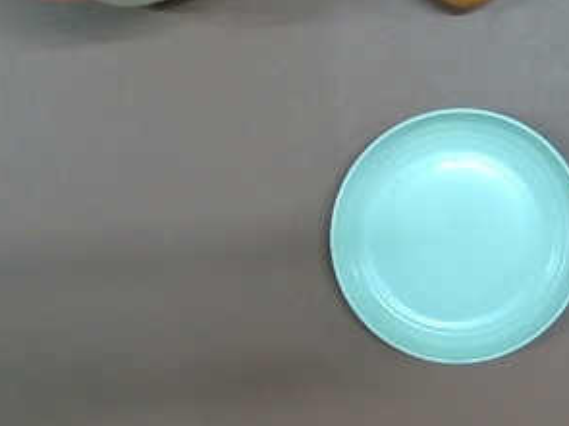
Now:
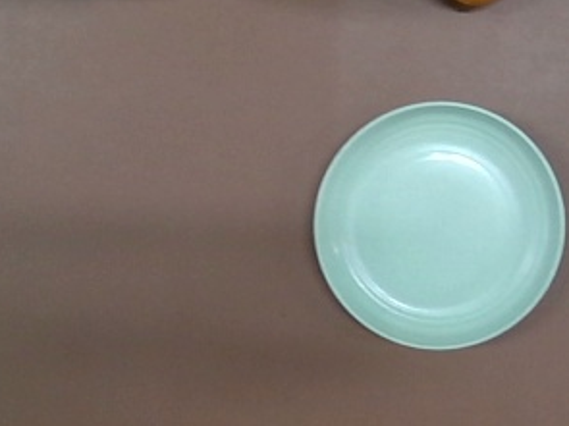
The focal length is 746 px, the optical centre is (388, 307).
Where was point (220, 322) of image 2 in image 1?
[246, 358]
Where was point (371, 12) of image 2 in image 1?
[365, 26]
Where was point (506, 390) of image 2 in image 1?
[544, 395]
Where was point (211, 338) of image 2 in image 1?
[238, 375]
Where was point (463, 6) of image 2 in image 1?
[459, 9]
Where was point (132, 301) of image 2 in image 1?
[153, 347]
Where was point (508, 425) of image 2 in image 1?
out of view
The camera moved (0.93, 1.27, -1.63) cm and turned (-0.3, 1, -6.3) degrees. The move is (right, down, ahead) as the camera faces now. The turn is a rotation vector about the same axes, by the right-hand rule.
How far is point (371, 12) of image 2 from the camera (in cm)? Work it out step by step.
Same point in image 1: (365, 26)
Lens distortion: small
With the camera's turn undone = (365, 26) rotated by (0.3, -1, 6.3) degrees = (383, 20)
Disparity in x = 383 − 371 = 12 px
Pixels from centre = 383 − 388 = -5 px
Depth = (focal length × move right − pixels from centre × move ahead) / disparity = (746 × 0.93 − (-5) × (-1.63)) / 12 = (693.78 − 8.15) / 12 = 685.63 / 12 = 57.1 cm
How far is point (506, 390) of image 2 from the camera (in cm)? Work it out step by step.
Same point in image 1: (544, 395)
Lens distortion: small
With the camera's turn undone = (544, 395) rotated by (0.3, -1, 6.3) degrees = (520, 407)
Disparity in y = 407 − 390 = 17 px
Pixels from centre = 407 − 307 = 100 px
Depth = (focal length × move down − pixels from centre × move ahead) / disparity = (746 × 1.27 − 100 × (-1.63)) / 17 = (947.42 − (-163)) / 17 = 1110.42 / 17 = 65.3 cm
